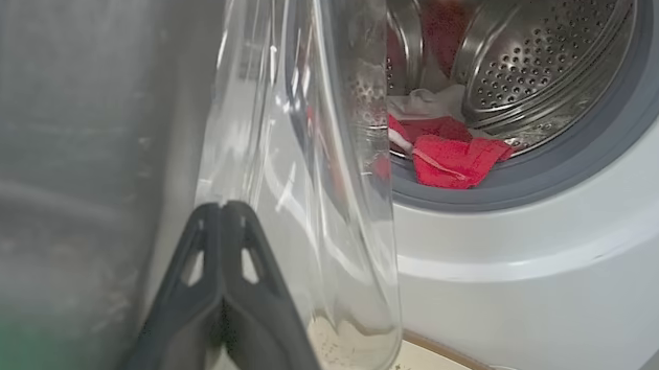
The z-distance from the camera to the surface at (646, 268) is 550 mm.
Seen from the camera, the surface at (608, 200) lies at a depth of 539 mm.
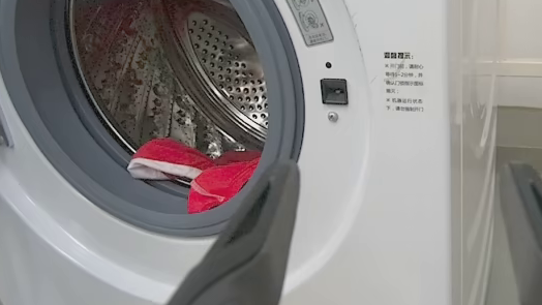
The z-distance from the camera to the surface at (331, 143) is 434 mm.
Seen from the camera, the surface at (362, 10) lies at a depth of 354 mm.
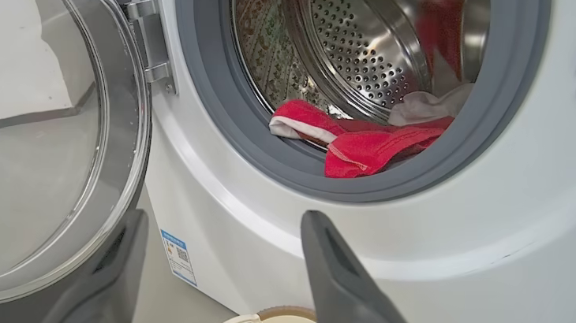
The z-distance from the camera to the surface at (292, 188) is 449 mm.
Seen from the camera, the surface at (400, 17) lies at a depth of 672 mm.
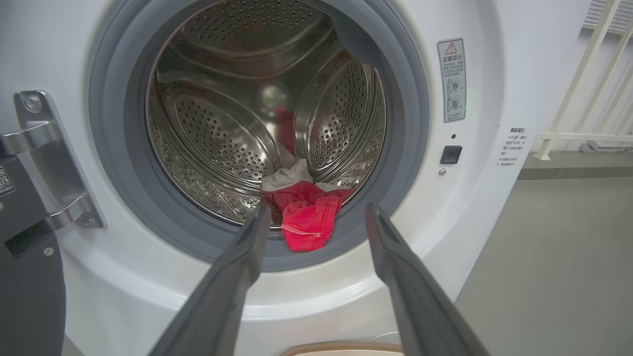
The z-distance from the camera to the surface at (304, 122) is 576 mm.
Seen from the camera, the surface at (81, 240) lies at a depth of 252 mm.
